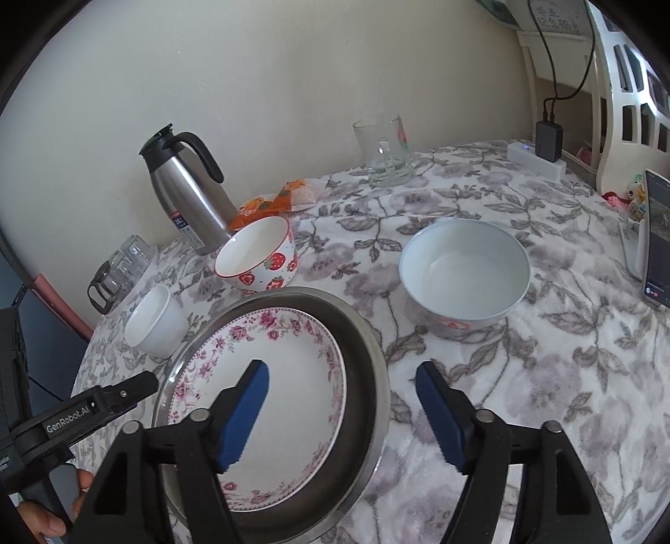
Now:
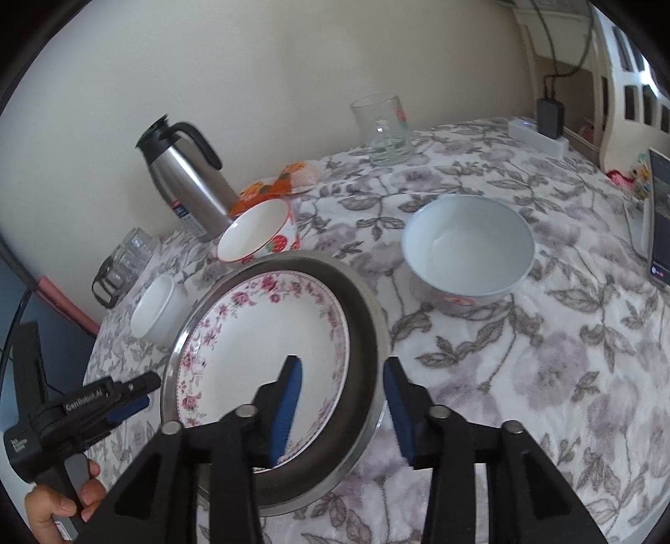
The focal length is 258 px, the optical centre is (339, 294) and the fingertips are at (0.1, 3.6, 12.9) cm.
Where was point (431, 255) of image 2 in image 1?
[427, 278]
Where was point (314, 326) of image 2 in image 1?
[312, 366]
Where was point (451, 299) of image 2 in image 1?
[446, 323]
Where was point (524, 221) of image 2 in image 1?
[520, 245]
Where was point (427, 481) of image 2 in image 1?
[419, 499]
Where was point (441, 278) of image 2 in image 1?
[437, 302]
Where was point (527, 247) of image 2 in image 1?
[522, 271]
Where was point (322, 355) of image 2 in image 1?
[319, 397]
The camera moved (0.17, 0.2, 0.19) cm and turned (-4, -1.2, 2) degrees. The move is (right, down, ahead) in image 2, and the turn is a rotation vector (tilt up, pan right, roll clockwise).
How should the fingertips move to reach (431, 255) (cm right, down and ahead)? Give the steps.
Match in image 1: (427, 278)
Lens distortion: small
With the camera's turn undone = (427, 278) rotated by (4, 1.2, -2) degrees = (433, 256)
Shift in x = 433 − 431 = 2 px, too small to triangulate
Estimated depth ≈ 22.0 cm
Right of the camera ≈ 8.3 cm
Down from the camera ≈ -3.6 cm
Offset = (right, down, depth) − fingertips = (8.3, -3.6, 22.0) − (0.1, 3.6, 12.9) = (8.2, -7.2, 9.1) cm
Is that point where the fingertips would close? no
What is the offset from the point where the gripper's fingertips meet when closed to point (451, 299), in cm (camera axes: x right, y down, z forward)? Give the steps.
Match in image 1: (446, 323)
Lens distortion: small
With the camera's turn undone = (446, 323) rotated by (4, 1.2, -2) degrees = (452, 301)
Shift in y = 301 − 299 = 2 px, too small to triangulate
Estimated depth ≈ 17.4 cm
Right of the camera ≈ 8.1 cm
Down from the camera ≈ 0.4 cm
Offset = (right, down, depth) − fingertips = (8.1, 0.4, 17.4) − (0.1, 3.6, 12.9) = (8.0, -3.2, 4.5) cm
Is that point where the fingertips would close? no
